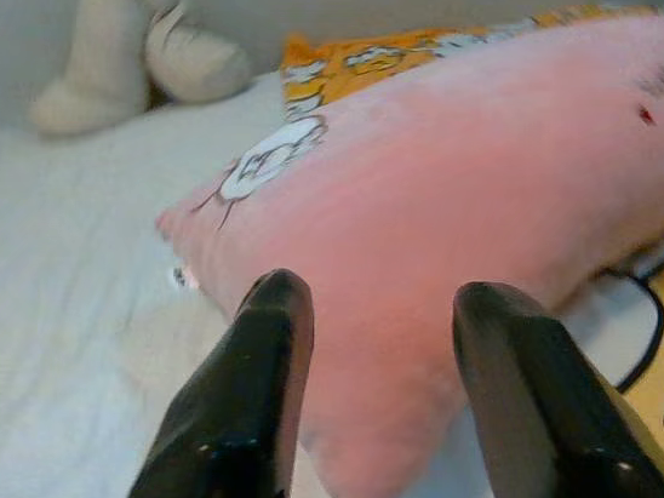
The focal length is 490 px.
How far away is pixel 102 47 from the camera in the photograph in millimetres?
1076

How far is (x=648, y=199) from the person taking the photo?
271mm

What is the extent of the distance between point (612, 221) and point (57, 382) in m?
0.422

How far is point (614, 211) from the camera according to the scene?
0.261 metres

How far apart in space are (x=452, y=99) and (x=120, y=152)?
810mm

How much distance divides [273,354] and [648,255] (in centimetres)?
32.5

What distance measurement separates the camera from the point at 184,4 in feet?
3.741

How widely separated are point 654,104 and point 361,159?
0.169m

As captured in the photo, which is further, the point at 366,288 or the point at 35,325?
the point at 35,325

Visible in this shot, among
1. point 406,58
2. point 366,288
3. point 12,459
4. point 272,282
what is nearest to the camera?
point 272,282

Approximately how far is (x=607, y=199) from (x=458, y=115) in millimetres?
92

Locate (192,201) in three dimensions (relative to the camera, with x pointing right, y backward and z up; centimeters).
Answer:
(-10.1, -36.2, 3.4)

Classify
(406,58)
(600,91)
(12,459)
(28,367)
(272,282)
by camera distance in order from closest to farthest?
(272,282)
(600,91)
(12,459)
(28,367)
(406,58)

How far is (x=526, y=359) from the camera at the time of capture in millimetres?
68

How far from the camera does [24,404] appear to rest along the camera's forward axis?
15.58 inches

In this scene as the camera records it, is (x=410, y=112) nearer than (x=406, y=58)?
Yes

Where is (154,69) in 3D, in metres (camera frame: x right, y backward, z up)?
(-0.391, -1.104, 0.394)

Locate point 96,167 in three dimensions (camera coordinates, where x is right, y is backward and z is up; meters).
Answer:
(-0.417, -0.890, 0.143)

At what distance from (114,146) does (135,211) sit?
0.368 m

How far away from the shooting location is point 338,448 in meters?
0.206

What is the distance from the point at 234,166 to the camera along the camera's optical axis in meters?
0.358

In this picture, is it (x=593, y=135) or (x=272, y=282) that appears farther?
(x=593, y=135)

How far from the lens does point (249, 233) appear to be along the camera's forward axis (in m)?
0.284
